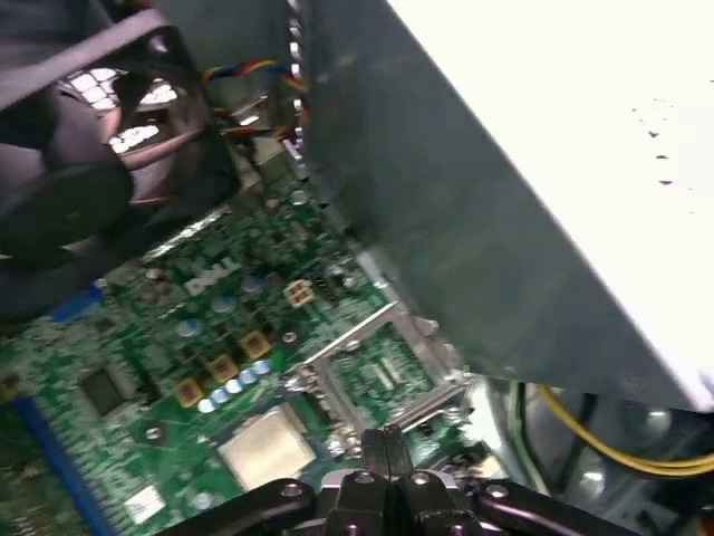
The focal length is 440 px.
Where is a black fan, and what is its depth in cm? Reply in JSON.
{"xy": [77, 168], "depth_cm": 10.8}
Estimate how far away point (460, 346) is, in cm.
19.2
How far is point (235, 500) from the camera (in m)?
0.097
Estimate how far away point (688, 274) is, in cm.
8.6
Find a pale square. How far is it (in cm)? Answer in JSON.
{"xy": [268, 448], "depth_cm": 20.1}
